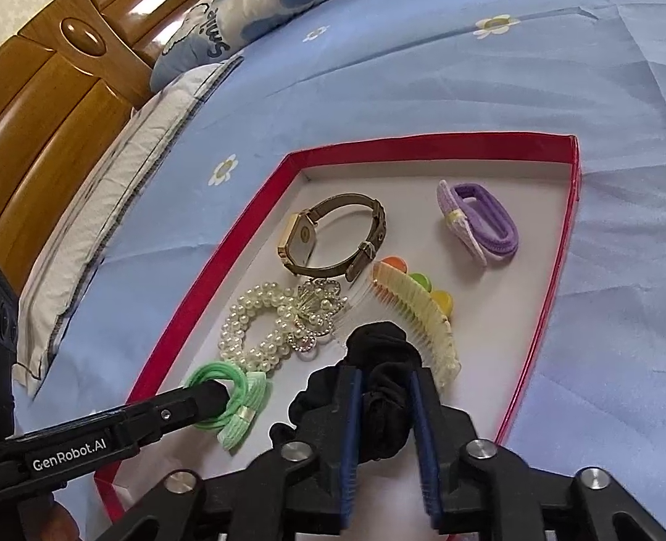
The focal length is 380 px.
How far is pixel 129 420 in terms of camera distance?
0.423 feet

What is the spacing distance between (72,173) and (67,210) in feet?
0.434

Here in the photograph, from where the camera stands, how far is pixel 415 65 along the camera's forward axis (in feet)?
0.995

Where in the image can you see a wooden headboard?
(31,103)

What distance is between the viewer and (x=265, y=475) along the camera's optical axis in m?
0.071

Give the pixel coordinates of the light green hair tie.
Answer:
(237, 400)

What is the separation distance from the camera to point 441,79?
268 millimetres

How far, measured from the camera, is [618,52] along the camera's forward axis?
0.581 feet

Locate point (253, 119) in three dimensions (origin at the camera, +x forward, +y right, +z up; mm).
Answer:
(439, -101, 185)

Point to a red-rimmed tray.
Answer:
[555,251]

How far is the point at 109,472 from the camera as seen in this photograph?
0.669 feet

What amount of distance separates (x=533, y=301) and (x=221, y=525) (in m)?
0.137

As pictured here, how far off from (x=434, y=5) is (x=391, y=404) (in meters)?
0.457

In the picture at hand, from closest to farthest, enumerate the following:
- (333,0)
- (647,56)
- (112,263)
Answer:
(647,56), (112,263), (333,0)

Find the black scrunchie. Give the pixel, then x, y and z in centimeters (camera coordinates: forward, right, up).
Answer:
(386, 369), at (12.5, 1.8, -3.3)

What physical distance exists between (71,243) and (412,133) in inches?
22.44

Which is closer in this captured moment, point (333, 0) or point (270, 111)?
point (270, 111)

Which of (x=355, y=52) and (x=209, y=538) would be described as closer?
(x=209, y=538)

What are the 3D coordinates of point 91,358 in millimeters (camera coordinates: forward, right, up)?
(359, -276, -95)

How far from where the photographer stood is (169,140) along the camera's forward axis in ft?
2.058

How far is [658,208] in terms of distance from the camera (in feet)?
0.404
